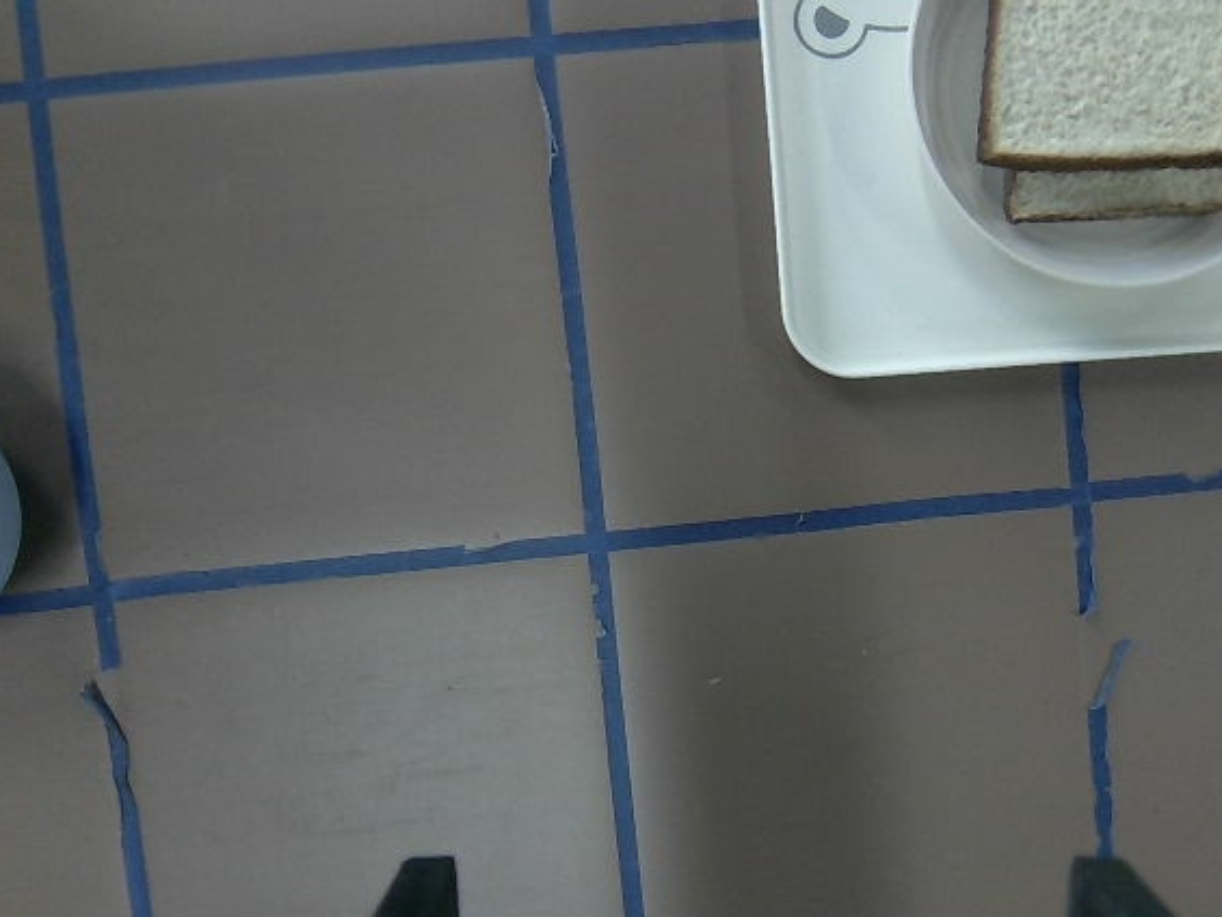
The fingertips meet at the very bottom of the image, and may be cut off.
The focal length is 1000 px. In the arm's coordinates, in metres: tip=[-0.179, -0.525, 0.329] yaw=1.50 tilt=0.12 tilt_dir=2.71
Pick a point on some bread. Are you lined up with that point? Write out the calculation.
Bread: at (1097, 85)
Where the gripper would land: (682, 638)
Error right in the image ≈ 0.189 m
Error up in the image ≈ 0.249 m
Image right, in the arm's axes = (cos(yaw), sin(yaw)) = (cos(1.50), sin(1.50)) = (0.071, 0.997)
Image up, in the arm's axes = (-sin(yaw), cos(yaw)) = (-0.997, 0.071)
Move = error right * image right + error up * image up = 0.189 * (0.071, 0.997) + 0.249 * (-0.997, 0.071) = (-0.235, 0.206) m
Goal = tip + move = (-0.179, -0.525) + (-0.235, 0.206) = (-0.414, -0.319) m
Distance to move = sqrt((-0.235)^2 + 0.206^2) = 0.313 m
Lined up (within 0.02 m)? 0.313 >= 0.02, so no
